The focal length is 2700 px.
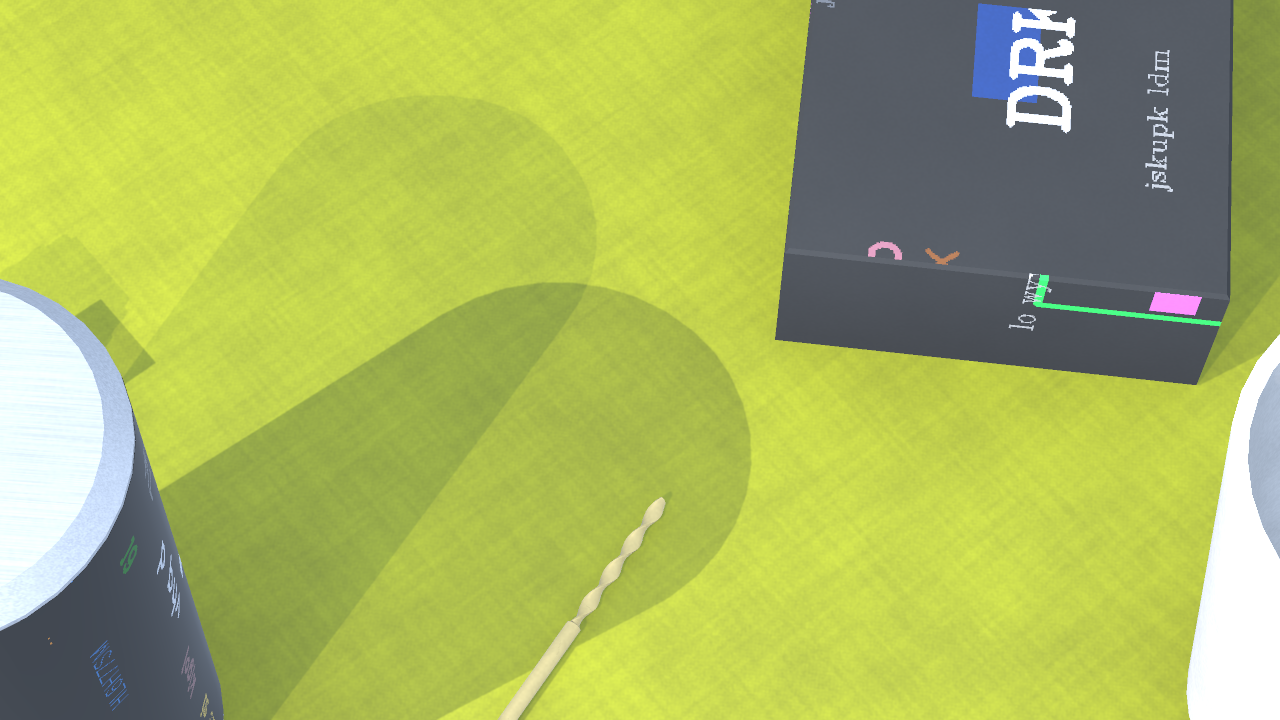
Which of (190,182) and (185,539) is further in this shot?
(190,182)

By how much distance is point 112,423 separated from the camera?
1.366ft

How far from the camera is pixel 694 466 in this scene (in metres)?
0.550

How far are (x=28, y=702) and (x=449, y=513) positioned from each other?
133 mm

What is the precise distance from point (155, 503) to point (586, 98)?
0.188m

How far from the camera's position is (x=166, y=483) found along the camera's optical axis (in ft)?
1.792

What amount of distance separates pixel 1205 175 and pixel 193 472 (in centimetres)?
21.3

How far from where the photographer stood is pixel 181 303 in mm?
567

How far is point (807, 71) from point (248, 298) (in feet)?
0.414

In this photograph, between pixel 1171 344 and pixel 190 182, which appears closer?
pixel 1171 344

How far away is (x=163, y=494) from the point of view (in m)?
0.545

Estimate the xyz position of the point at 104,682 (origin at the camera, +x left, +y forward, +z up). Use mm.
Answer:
(87, 439, -52)

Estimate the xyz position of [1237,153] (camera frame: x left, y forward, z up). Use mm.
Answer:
(-130, 589, 45)

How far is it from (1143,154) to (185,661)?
21.7 centimetres

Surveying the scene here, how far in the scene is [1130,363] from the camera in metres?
0.555

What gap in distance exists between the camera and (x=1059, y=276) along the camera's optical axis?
1.741 feet

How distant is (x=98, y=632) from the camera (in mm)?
425

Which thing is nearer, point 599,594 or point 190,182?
point 599,594

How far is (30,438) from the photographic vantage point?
0.413 meters

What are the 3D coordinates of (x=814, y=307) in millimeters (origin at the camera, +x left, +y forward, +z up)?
(-36, 550, 11)

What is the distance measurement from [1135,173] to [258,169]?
18.7 centimetres
